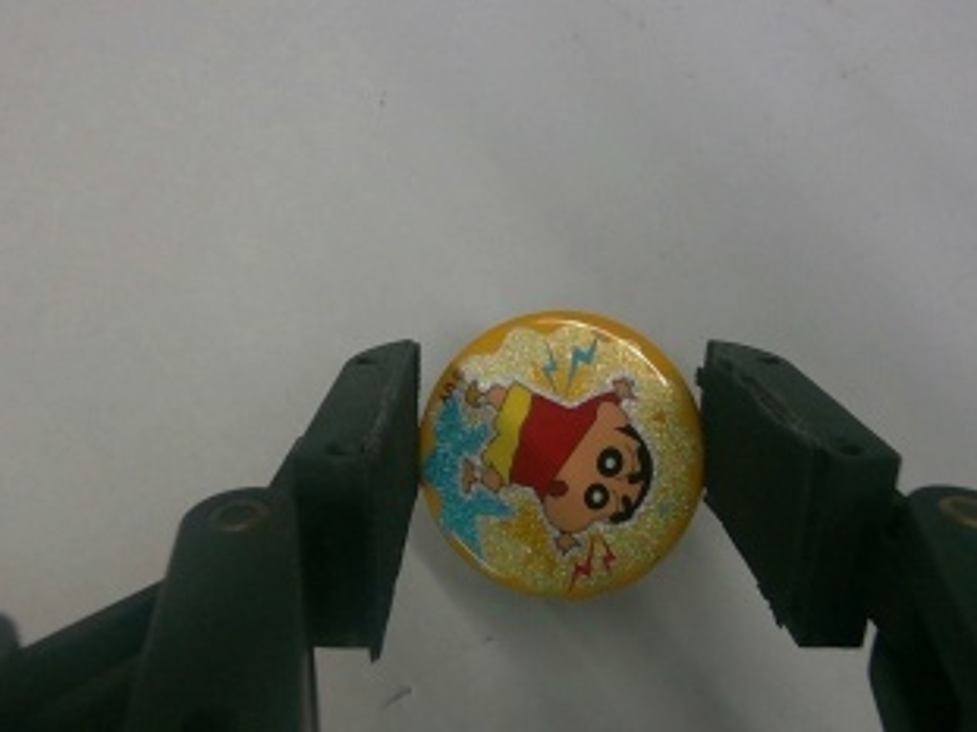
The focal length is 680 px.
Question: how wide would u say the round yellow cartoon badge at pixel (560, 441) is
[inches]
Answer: 1.4in.

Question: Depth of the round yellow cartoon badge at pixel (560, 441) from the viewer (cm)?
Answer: 8.8cm.

